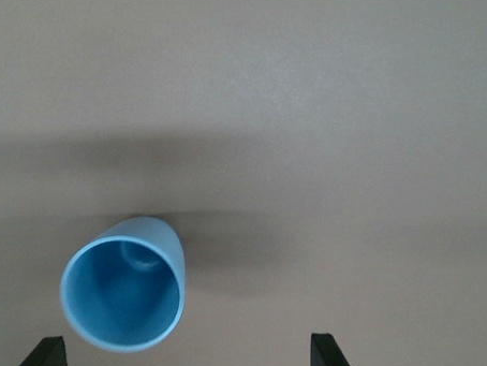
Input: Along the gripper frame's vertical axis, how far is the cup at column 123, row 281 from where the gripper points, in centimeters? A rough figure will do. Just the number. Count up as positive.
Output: -4
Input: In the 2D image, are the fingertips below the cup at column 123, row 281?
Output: yes
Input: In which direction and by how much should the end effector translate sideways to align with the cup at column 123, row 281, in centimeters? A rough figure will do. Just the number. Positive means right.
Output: -6
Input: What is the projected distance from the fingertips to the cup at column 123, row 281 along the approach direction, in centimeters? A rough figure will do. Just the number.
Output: 18
